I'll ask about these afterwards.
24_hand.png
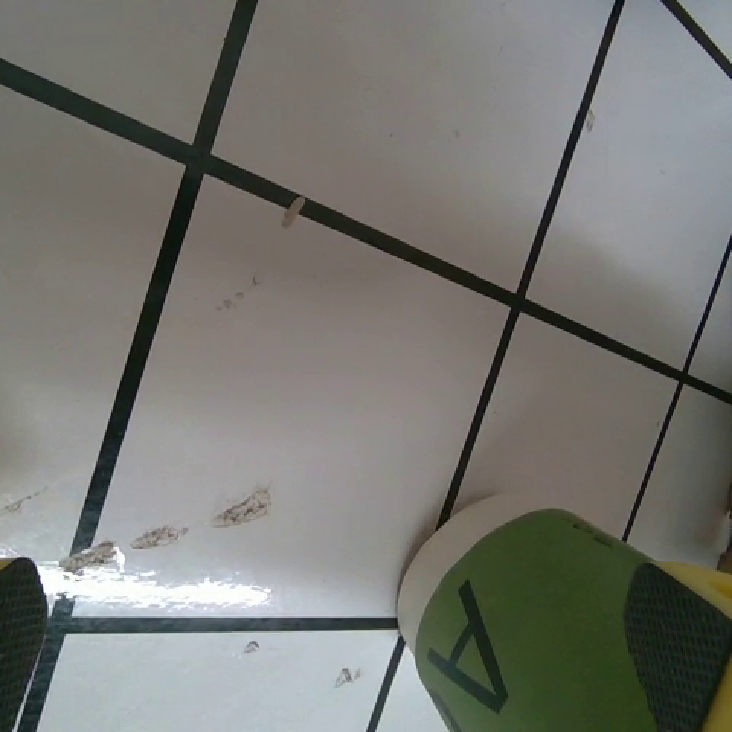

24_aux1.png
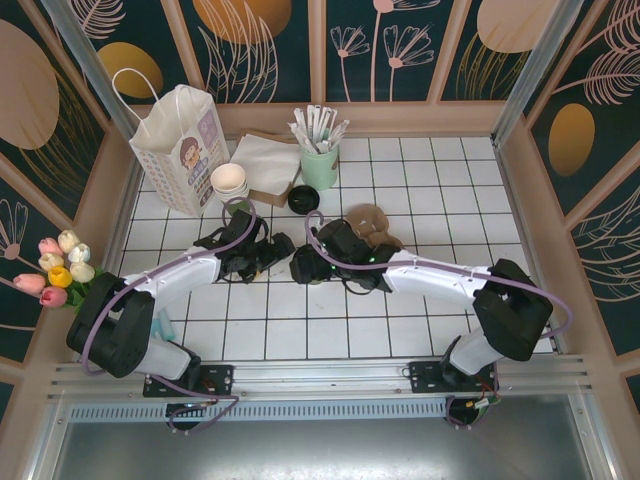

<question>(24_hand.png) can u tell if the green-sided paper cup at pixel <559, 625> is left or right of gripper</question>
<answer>right</answer>
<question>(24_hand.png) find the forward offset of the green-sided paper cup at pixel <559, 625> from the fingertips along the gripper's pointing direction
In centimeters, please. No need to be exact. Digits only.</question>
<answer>2</answer>
